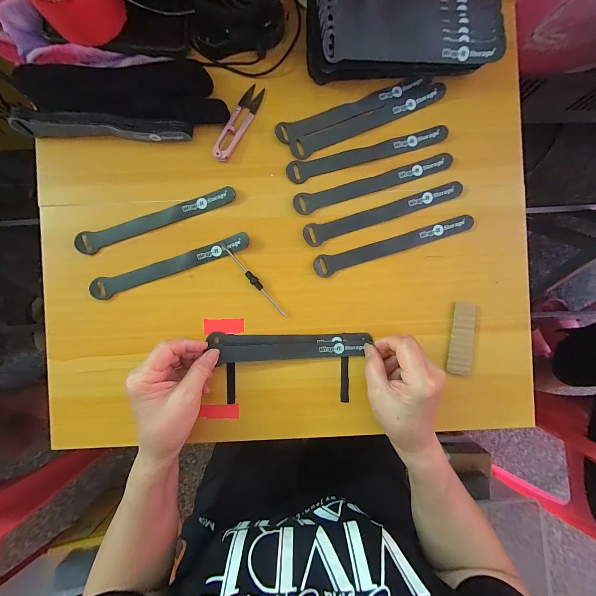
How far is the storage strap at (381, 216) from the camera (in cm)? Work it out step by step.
Edges: (304, 238), (462, 191)
True size ≈ 19.9 cm
Apparent size = √((462 - 304)² + (238 - 191)²) = 165 px
Focal length ≈ 270 px
Distance from the camera = focal length × true size / apparent size = 270 × 19.9 / 165 = 32.6 cm
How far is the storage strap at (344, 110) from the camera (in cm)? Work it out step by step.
Edges: (277, 137), (429, 77)
True size ≈ 19.7 cm
Apparent size = √((429 - 277)² + (137 - 77)²) = 163 px
Distance from the camera = focal length × true size / apparent size = 270 × 19.7 / 163 = 32.6 cm
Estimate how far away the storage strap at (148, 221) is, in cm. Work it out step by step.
Edges: (75, 247), (235, 197)
True size ≈ 20.6 cm
Apparent size = √((235 - 75)² + (247 - 197)²) = 168 px
Distance from the camera = focal length × true size / apparent size = 270 × 20.6 / 168 = 33.1 cm
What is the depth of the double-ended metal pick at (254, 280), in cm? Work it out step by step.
Edges: (222, 246), (286, 315)
True size ≈ 11.3 cm
Apparent size = √((286 - 222)² + (315 - 246)²) = 94 px
Distance from the camera = focal length × true size / apparent size = 270 × 11.3 / 94 = 32.5 cm
